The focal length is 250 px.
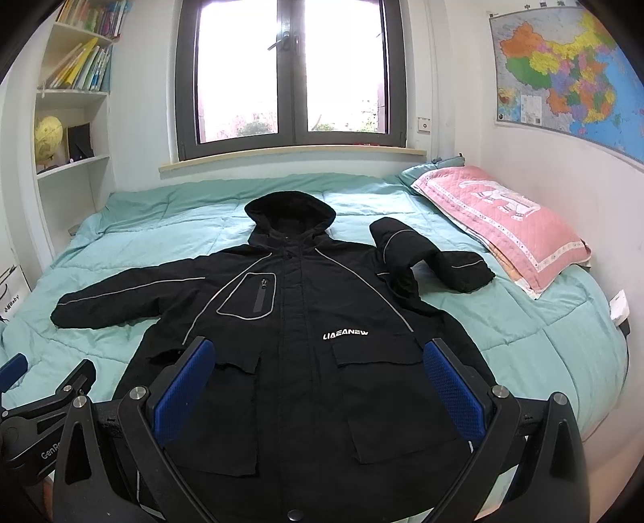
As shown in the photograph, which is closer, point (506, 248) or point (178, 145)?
point (506, 248)

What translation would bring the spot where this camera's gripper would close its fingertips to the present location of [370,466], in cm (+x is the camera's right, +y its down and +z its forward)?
(5.0, 17.5, 6.1)

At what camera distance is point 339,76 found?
3.315 ft

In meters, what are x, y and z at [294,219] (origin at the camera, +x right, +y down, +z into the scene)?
(-0.084, -0.146, 0.781)

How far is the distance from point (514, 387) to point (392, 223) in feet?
1.419

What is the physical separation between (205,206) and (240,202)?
0.525 feet

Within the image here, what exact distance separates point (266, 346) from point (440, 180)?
0.930m

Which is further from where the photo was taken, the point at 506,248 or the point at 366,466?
the point at 506,248

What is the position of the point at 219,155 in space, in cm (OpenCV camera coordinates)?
(-46.3, -50.1, 98.2)

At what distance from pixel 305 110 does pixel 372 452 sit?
130.8cm

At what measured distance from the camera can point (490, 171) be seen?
93.3cm

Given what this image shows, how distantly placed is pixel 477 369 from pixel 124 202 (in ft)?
4.561

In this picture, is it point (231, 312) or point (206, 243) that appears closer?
point (231, 312)

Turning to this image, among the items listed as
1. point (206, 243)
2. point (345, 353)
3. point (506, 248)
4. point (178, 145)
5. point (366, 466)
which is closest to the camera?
point (366, 466)

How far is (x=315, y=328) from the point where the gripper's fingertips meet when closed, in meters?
0.279

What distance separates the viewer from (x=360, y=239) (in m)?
0.724

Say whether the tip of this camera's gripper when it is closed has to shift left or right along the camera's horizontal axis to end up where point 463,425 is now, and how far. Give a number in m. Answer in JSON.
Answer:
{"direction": "right", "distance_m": 0.050}

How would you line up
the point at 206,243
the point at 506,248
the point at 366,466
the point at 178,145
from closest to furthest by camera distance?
the point at 366,466
the point at 506,248
the point at 206,243
the point at 178,145

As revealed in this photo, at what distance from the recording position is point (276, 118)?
42.20 inches

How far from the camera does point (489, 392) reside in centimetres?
6.4

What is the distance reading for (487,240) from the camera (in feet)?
2.071

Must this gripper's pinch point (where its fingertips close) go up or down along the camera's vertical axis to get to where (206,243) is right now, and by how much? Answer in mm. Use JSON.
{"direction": "up", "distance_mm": 101}

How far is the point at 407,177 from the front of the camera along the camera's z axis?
1056mm

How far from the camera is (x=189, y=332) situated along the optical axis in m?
0.369

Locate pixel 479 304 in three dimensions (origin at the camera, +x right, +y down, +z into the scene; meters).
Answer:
(0.338, 0.084, 0.442)

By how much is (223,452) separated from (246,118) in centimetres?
130.4

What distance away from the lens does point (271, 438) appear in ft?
0.735
